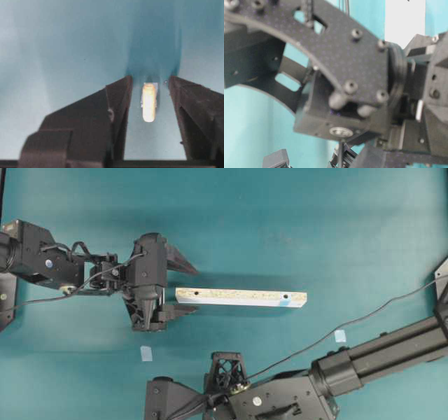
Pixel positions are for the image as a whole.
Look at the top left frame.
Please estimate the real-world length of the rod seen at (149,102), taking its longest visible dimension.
2.4cm

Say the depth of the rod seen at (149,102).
15.8cm

